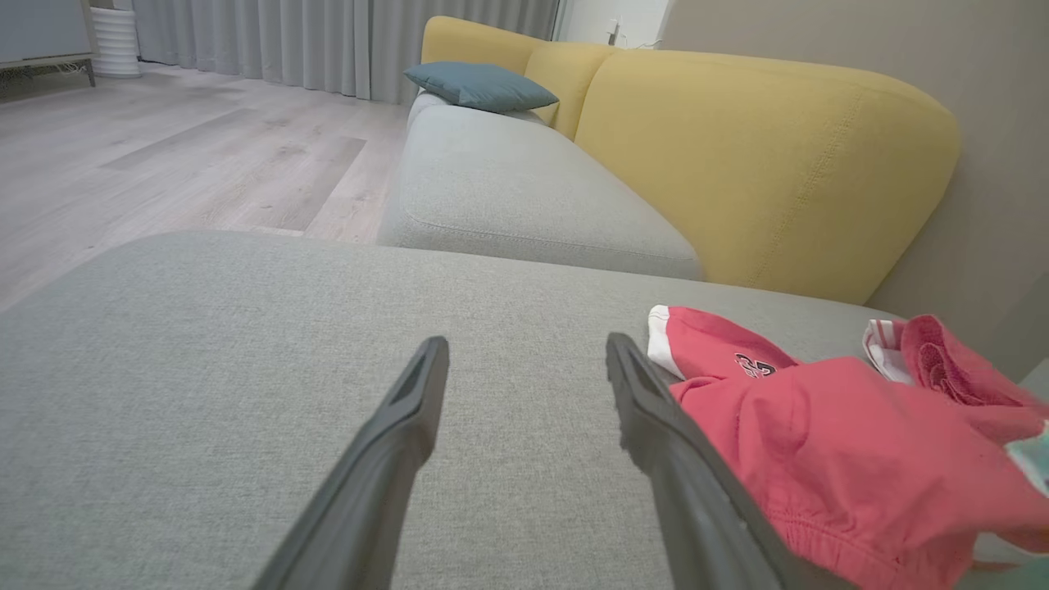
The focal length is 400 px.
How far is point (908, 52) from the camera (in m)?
0.722
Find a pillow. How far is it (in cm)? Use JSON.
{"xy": [482, 87], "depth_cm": 150.5}
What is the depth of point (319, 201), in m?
1.350
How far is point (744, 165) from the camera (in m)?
0.695
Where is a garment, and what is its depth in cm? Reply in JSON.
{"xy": [879, 480], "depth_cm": 16.3}
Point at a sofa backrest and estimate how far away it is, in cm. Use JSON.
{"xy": [788, 156], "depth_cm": 61.5}
